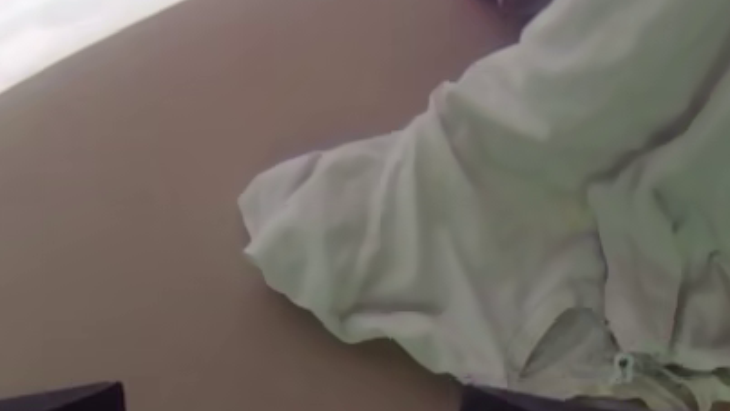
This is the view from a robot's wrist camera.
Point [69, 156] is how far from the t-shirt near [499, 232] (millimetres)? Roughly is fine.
311
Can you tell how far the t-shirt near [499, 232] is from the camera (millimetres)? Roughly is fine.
423
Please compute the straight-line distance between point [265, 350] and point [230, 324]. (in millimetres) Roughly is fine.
27
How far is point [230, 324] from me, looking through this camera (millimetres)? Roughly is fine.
370
